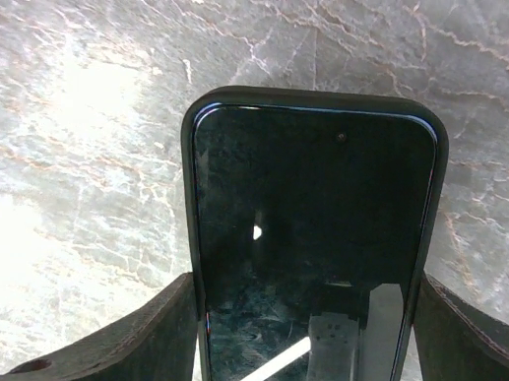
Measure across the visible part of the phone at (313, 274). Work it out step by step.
Real size ≈ 7.2 cm
Edges: (193, 265), (418, 282)
Size in the image = √((418 − 193)² + (282 − 265)²) = 226 px
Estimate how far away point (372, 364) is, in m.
0.15
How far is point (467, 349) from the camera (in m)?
0.10
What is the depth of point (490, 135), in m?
0.16
